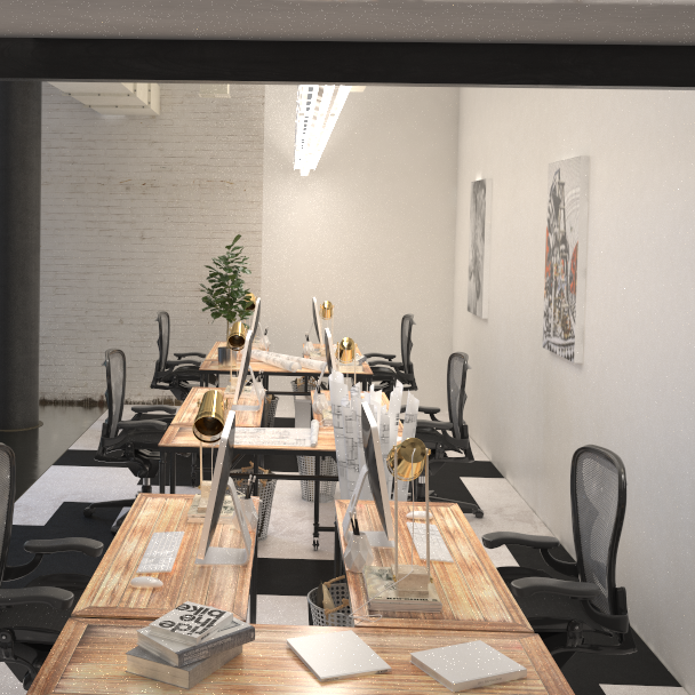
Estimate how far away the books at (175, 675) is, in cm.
272.4
